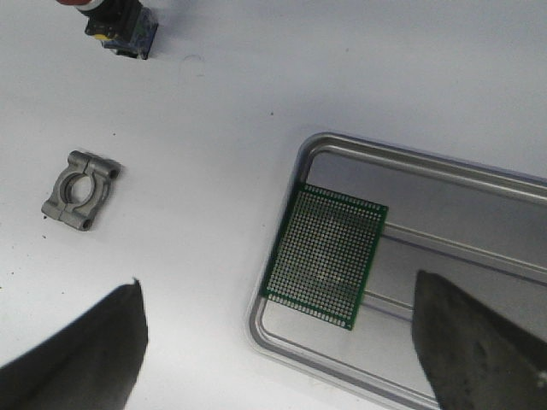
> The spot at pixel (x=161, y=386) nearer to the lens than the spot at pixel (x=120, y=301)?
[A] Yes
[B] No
B
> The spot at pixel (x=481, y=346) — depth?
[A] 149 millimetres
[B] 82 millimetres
B
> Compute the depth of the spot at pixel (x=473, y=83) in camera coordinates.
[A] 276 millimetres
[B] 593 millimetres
A
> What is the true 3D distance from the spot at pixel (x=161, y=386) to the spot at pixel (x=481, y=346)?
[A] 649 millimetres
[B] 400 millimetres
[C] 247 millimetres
C
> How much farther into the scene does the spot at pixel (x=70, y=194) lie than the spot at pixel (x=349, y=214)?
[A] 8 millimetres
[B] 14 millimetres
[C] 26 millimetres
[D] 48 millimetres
D
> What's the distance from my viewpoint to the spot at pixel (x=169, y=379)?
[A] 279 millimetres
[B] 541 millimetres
A
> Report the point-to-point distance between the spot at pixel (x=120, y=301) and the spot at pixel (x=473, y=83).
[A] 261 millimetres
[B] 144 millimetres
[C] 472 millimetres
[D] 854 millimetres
A
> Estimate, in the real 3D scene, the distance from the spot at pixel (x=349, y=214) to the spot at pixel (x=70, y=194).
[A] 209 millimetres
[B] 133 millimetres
A
